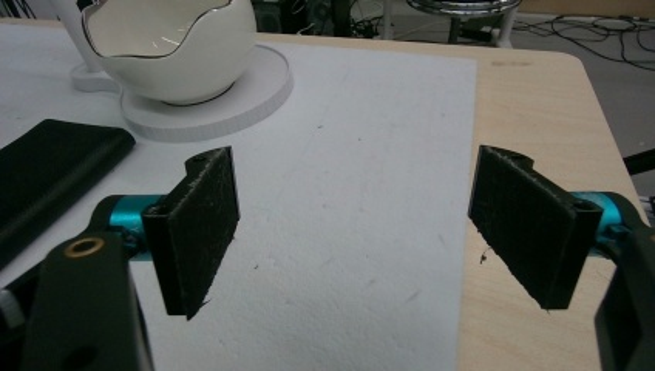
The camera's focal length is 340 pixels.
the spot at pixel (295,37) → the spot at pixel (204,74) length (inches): 8.4
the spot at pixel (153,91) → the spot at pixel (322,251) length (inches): 7.6
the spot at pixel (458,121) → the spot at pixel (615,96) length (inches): 61.1
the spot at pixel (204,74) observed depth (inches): 10.5
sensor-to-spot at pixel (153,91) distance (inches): 10.7
